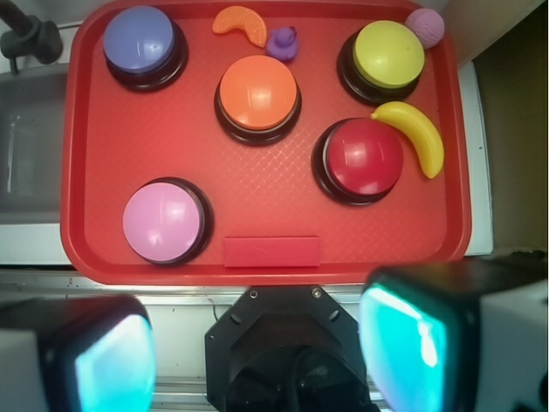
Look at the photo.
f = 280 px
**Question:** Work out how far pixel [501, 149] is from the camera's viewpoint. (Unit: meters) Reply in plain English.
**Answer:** Pixel [501, 149] sits 0.285 m from the camera.

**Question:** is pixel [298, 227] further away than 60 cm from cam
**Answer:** No

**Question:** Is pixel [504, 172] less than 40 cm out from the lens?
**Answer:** Yes

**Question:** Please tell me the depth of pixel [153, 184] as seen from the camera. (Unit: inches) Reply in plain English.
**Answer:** The depth of pixel [153, 184] is 9.9 in.

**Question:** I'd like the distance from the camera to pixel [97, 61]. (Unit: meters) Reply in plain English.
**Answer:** Looking through the camera, pixel [97, 61] is about 0.298 m away.

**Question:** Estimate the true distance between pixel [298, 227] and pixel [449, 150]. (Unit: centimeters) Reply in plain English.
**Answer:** The real-world distance between pixel [298, 227] and pixel [449, 150] is approximately 17.8 cm.

